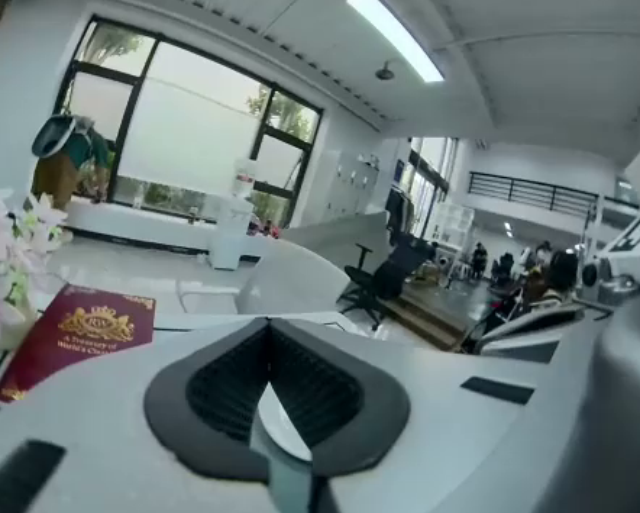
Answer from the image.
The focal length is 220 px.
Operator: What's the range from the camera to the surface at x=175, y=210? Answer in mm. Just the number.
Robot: 2404
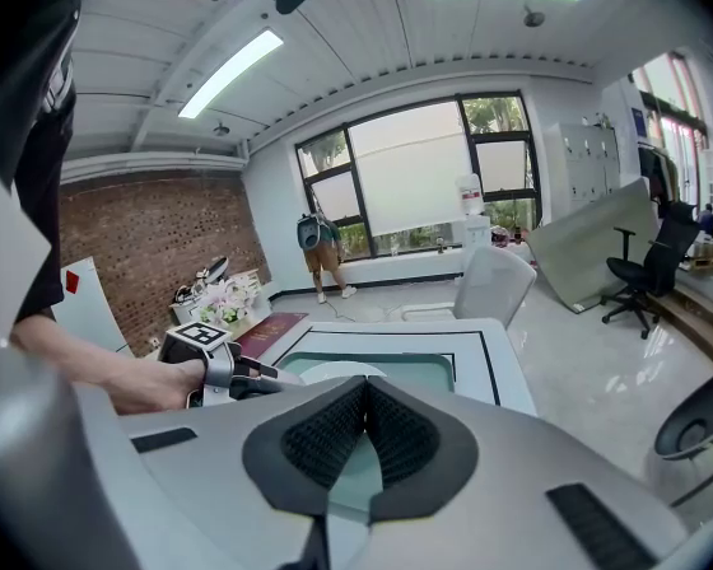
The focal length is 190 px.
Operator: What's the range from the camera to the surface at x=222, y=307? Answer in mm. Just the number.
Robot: 465
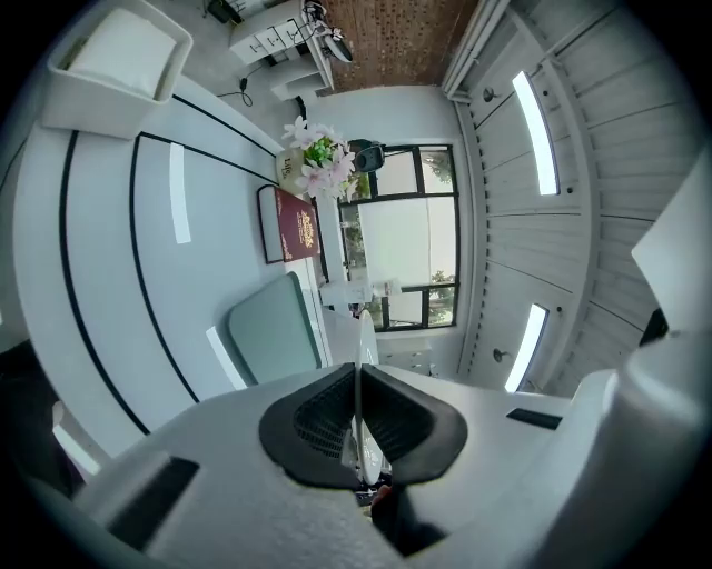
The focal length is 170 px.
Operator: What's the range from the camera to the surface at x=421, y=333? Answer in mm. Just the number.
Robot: 3276
